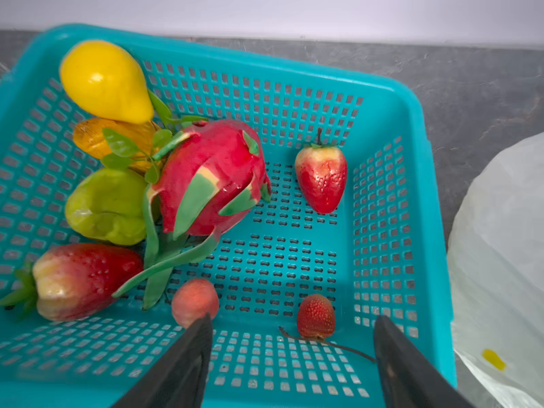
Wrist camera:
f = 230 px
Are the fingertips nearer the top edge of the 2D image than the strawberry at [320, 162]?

no

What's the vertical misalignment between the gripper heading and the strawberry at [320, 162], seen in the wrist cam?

up by 11 millimeters

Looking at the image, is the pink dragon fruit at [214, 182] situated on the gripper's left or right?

left

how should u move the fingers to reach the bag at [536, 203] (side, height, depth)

right by 167 millimeters, then up by 18 millimeters, then forward by 72 millimeters

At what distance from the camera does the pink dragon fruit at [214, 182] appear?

182 millimeters

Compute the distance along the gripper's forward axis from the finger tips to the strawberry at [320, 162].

179 millimeters

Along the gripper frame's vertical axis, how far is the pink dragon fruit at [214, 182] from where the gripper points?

up by 19 millimeters

